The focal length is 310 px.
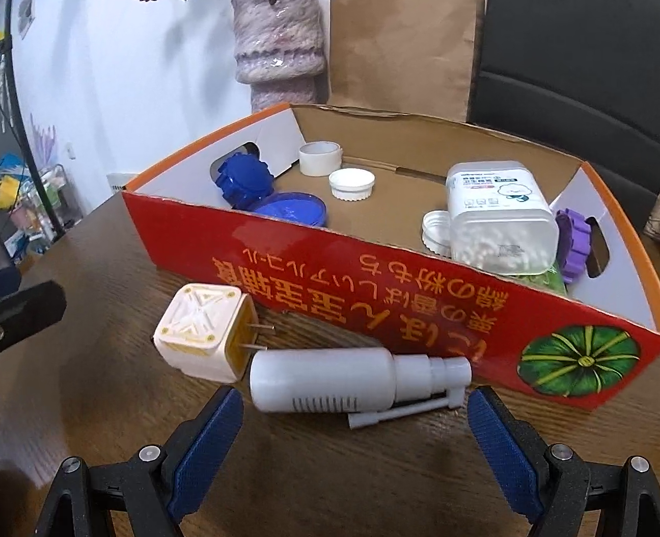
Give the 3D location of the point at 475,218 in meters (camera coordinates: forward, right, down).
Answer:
(0.149, 0.075, -0.028)

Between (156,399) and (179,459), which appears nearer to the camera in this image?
(179,459)

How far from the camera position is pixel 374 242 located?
112mm

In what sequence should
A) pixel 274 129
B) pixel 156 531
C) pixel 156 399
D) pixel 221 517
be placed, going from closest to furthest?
pixel 156 531
pixel 221 517
pixel 156 399
pixel 274 129

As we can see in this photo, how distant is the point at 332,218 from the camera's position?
25.3 cm

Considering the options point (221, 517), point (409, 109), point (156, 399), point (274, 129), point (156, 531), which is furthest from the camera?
point (409, 109)

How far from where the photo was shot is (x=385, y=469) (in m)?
0.110

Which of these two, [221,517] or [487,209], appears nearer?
[221,517]

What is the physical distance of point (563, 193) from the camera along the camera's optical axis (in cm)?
23.7

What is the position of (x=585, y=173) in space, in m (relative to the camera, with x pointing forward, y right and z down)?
(0.203, 0.225, -0.094)

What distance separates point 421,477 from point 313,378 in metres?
0.063

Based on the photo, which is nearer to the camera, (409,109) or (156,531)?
(156,531)

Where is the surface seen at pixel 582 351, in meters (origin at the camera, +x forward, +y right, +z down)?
(0.094, 0.103, 0.032)

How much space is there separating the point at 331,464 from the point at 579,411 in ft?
0.439

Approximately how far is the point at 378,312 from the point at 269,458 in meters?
0.082

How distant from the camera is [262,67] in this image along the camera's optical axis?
1.143 ft

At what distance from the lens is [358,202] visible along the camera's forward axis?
0.887 ft

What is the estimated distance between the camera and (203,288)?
0.154 metres

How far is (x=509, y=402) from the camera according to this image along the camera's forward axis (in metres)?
0.127

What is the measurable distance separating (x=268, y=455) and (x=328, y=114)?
319 mm

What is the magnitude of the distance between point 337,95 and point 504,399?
16.98 inches

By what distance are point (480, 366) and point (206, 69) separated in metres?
0.686

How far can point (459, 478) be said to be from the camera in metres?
0.103
